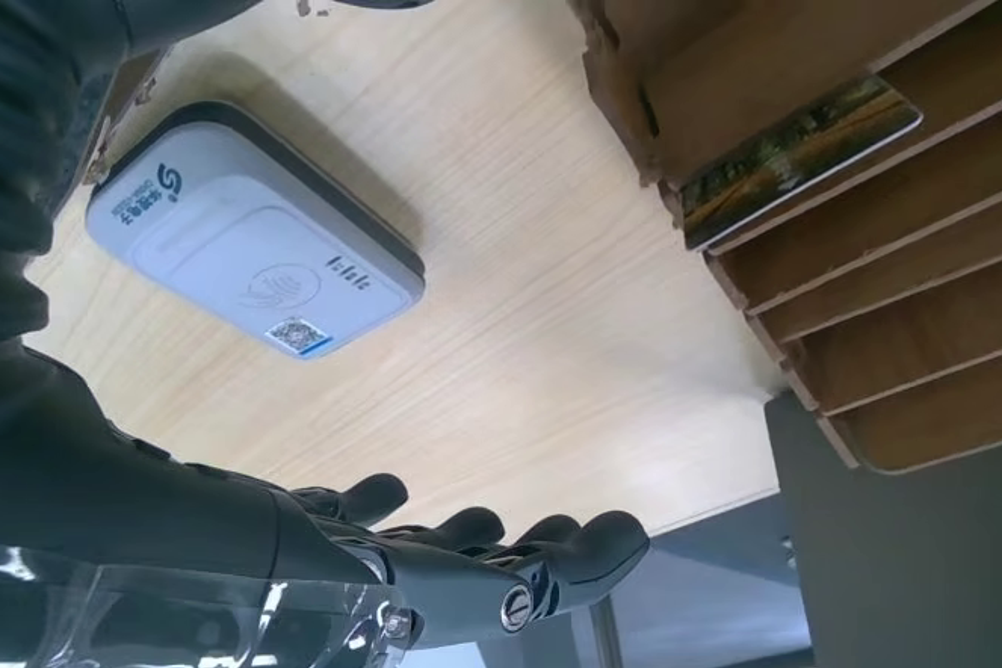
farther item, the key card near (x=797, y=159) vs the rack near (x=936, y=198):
rack
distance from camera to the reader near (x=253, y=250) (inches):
10.3
